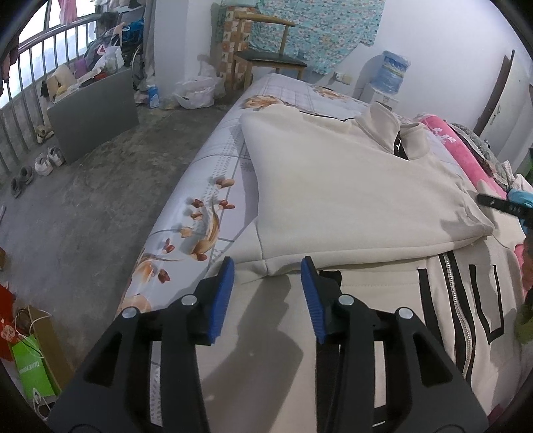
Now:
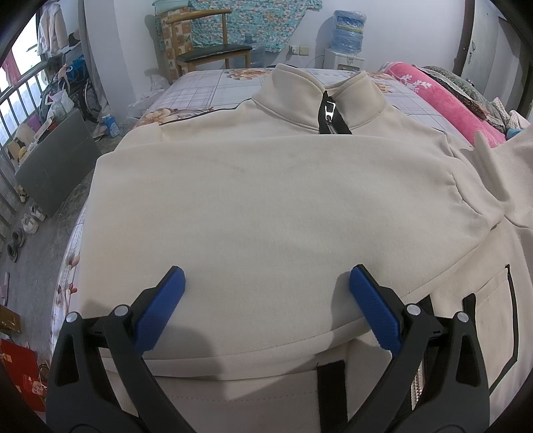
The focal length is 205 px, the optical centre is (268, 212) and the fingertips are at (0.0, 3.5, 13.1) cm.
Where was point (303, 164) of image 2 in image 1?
[395, 170]
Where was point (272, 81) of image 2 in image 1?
[370, 113]
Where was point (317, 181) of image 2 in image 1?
[404, 181]
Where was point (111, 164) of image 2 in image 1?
[274, 123]
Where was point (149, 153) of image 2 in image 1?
[306, 129]
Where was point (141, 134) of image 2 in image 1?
[287, 110]
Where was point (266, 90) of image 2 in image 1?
[366, 117]
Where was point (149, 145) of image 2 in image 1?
[301, 121]
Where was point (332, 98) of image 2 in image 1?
[399, 136]
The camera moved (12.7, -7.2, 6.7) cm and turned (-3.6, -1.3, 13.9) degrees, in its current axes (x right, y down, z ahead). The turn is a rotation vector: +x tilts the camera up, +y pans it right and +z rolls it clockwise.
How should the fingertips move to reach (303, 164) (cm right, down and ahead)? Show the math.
Same point in image 1: (395, 170)
Lens distortion: too large to triangulate
Depth ≈ 15.8 cm
Right of the camera = (x − centre x) × depth ÷ focal length = (303 − 268) × 15.8 ÷ 205 = 2.7 cm
Down from the camera = (y − centre y) × depth ÷ focal length = (164 − 212) × 15.8 ÷ 205 = -3.7 cm
Offset = (right, down, depth) − fingertips = (2.7, -3.7, 15.8) − (0.0, 3.5, 13.1) = (2.7, -7.2, 2.7) cm
Would closing now pinch that exact spot? no
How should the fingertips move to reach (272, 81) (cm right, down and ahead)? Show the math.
Same point in image 1: (370, 113)
Lens distortion: too large to triangulate
Depth ≈ 20.4 cm
Right of the camera ≈ 0.5 cm
Down from the camera ≈ -15.2 cm
Offset = (right, down, depth) − fingertips = (0.5, -15.2, 20.4) − (0.0, 3.5, 13.1) = (0.5, -18.7, 7.3) cm
Would closing now pinch that exact spot? no
